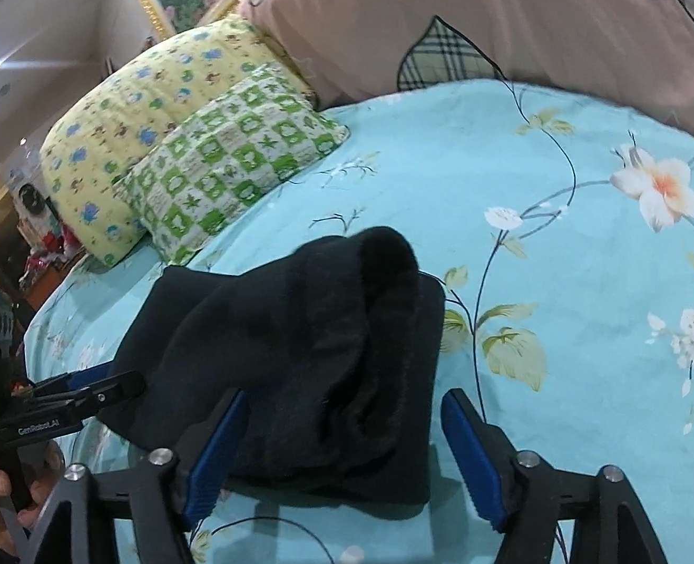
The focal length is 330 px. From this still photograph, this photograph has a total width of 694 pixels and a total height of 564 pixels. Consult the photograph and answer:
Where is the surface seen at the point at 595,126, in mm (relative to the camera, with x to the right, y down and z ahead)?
(258, -170, 236)

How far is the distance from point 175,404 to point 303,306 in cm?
10.6

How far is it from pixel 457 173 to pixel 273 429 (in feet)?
0.905

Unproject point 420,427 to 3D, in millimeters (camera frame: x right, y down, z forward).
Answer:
(30, 59, 121)

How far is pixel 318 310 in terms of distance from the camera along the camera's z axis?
0.133m

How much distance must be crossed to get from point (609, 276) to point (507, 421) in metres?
0.120

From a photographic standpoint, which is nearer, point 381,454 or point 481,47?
point 381,454

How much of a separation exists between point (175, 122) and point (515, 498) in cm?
63.3

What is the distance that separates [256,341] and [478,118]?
342 millimetres

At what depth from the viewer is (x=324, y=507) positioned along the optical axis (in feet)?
0.460

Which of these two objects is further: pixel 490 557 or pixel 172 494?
pixel 490 557

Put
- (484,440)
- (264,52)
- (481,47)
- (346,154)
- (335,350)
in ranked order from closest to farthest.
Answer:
(484,440)
(335,350)
(481,47)
(346,154)
(264,52)

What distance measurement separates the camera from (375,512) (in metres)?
0.130

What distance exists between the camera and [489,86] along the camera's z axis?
32.3 centimetres

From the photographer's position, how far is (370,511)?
0.431ft

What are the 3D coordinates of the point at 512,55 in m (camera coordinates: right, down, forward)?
(0.200, -0.282, 0.285)

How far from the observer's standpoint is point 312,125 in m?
0.459

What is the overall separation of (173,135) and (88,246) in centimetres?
23.9

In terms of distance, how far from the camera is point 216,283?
0.731 ft

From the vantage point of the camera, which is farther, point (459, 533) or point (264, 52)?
point (264, 52)

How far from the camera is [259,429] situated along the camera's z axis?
0.422 feet

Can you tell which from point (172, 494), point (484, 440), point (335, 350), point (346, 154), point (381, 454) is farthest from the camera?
point (346, 154)

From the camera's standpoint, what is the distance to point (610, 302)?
0.149m
